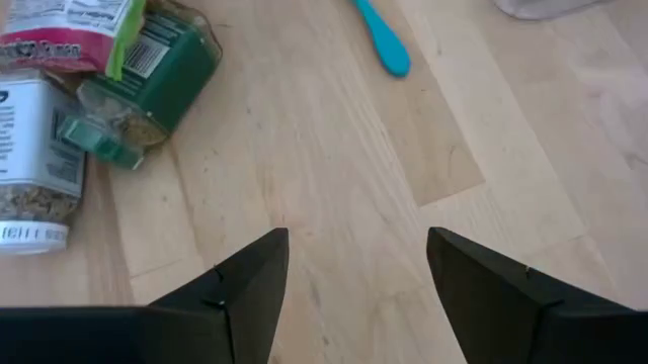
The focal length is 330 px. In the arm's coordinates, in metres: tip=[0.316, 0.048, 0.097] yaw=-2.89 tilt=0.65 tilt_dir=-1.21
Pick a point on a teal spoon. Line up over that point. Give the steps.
Teal spoon: pixel (382, 38)
Where the gripper would land: (356, 257)
Offset right in the image ≈ 0.022 m
Offset up in the image ≈ 0.151 m
Image right, in the arm's axes = (cos(yaw), sin(yaw)) = (cos(-2.89), sin(-2.89)) = (-0.969, -0.249)
Image up, in the arm's axes = (-sin(yaw), cos(yaw)) = (0.249, -0.969)
Move = offset right * image right + offset up * image up = 0.022 * (-0.969, -0.249) + 0.151 * (0.249, -0.969) = (0.016, -0.152) m
New position = tip + move = (0.316, 0.048) + (0.016, -0.152) = (0.332, -0.104) m
Distance to move = sqrt(0.016^2 + (-0.152)^2) = 0.153 m
Already lined up (within 0.02 m)? 0.153 >= 0.02, so no
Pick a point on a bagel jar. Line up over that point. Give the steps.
Bagel jar: pixel (33, 161)
Where the gripper would land: (356, 257)
Offset right in the image ≈ -0.177 m
Offset up in the image ≈ 0.050 m
Image right, in the arm's axes = (cos(yaw), sin(yaw)) = (cos(-2.89), sin(-2.89)) = (-0.969, -0.249)
Image up, in the arm's axes = (-sin(yaw), cos(yaw)) = (0.249, -0.969)
Move = offset right * image right + offset up * image up = -0.177 * (-0.969, -0.249) + 0.050 * (0.249, -0.969) = (0.184, -0.004) m
New position = tip + move = (0.316, 0.048) + (0.184, -0.004) = (0.500, 0.044) m
Distance to move = sqrt(0.184^2 + (-0.004)^2) = 0.184 m
Already lined up (within 0.02 m)? 0.184 >= 0.02, so no
